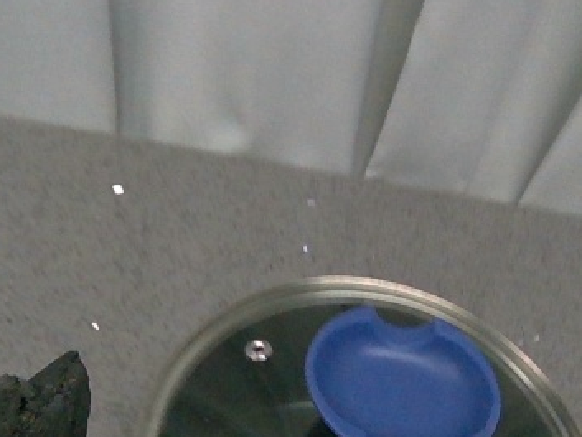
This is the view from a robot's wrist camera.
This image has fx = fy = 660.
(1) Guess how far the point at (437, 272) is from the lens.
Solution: It's 17.7 inches away.
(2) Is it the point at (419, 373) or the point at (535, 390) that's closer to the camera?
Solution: The point at (419, 373) is nearer.
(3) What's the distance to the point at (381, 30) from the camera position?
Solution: Roughly 17.7 inches.
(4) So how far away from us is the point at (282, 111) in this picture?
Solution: It's about 19.4 inches away.
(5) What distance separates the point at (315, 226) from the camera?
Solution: Estimated at 18.5 inches.
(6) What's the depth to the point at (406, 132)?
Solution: Its depth is about 19.2 inches.
